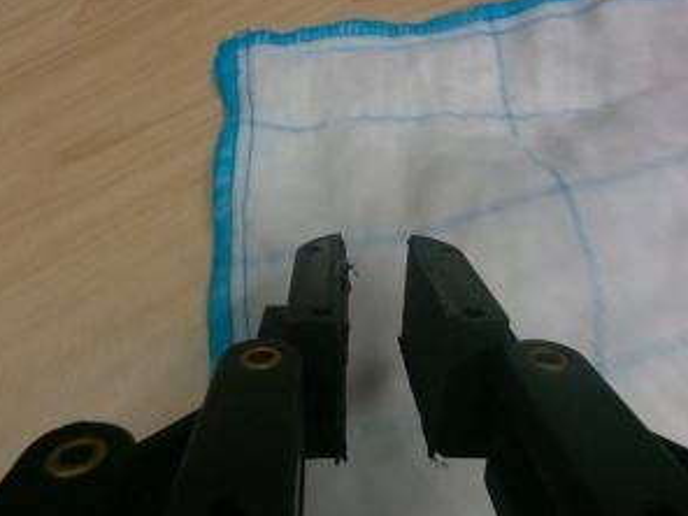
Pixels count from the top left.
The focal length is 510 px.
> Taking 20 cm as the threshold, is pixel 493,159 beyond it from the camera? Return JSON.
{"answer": false}
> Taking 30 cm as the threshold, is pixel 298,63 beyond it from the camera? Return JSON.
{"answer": false}
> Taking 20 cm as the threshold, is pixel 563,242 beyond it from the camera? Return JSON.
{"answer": false}
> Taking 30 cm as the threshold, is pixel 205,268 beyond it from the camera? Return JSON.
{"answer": false}
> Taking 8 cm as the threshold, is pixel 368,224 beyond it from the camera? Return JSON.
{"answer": true}
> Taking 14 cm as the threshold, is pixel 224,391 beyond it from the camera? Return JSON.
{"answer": false}
